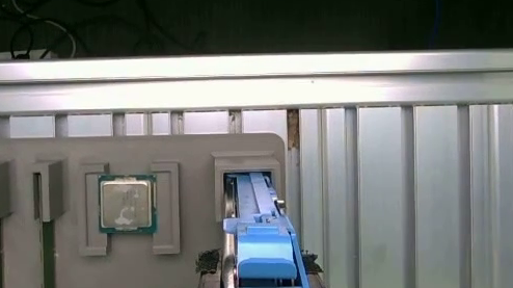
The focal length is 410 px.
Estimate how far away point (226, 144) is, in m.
0.28
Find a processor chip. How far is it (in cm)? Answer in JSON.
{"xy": [126, 194], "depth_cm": 26.2}
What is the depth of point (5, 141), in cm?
27.2
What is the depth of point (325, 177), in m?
0.28
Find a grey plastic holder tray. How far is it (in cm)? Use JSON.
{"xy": [61, 269], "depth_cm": 27.4}
